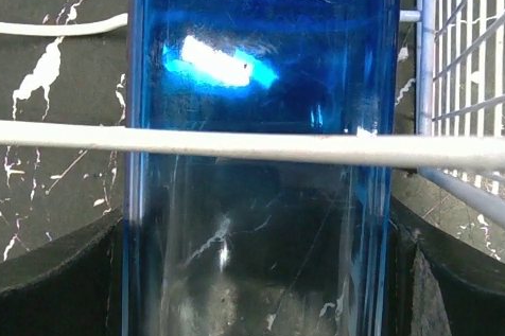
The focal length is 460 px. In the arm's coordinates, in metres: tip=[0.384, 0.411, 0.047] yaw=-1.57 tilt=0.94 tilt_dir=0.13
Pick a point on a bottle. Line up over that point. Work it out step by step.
Bottle: pixel (263, 96)
Where the gripper would land: (265, 198)
Gap right in the picture ≈ 0.012 m
Gap up in the picture ≈ 0.025 m
Picture right, in the arm's axes = (cos(yaw), sin(yaw)) = (cos(-1.57), sin(-1.57)) = (0.001, -1.000)
Picture up, in the arm's axes = (-sin(yaw), cos(yaw)) = (1.000, 0.001)
Move = gap right × picture right + gap up × picture up = 0.012 × (0.001, -1.000) + 0.025 × (1.000, 0.001) = (0.025, -0.012) m
New position = tip + move = (0.384, 0.411) + (0.025, -0.012) = (0.409, 0.399) m
Length of the move = √(0.025² + (-0.012)²) = 0.028 m
Lined up already (within 0.02 m)? 0.028 ≥ 0.02, so no
